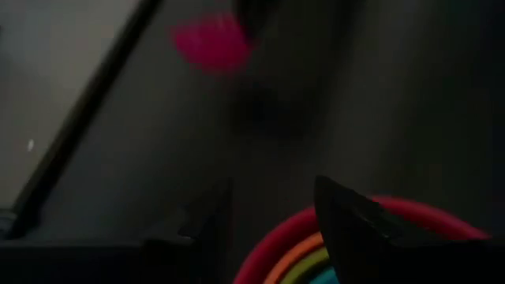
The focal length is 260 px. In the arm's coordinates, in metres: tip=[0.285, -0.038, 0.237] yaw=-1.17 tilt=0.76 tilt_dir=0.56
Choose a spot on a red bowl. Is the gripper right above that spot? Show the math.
Red bowl: at (298, 227)
Where the gripper would land: (288, 224)
Gap right in the image ≈ 0.010 m
Gap up in the image ≈ -0.003 m
Image right, in the arm's axes = (cos(yaw), sin(yaw)) = (cos(-1.17), sin(-1.17)) = (0.390, -0.921)
Image up, in the arm's axes = (-sin(yaw), cos(yaw)) = (0.921, 0.390)
Move = gap right × image right + gap up × image up = 0.010 × (0.390, -0.921) + (-0.003) × (0.921, 0.390) = (0.001, -0.010) m
New position = tip + move = (0.285, -0.038) + (0.001, -0.010) = (0.286, -0.048) m
Length of the move = √(0.001² + (-0.010)²) = 0.010 m
Lined up (within 0.02 m)? 0.010 < 0.02, so yes
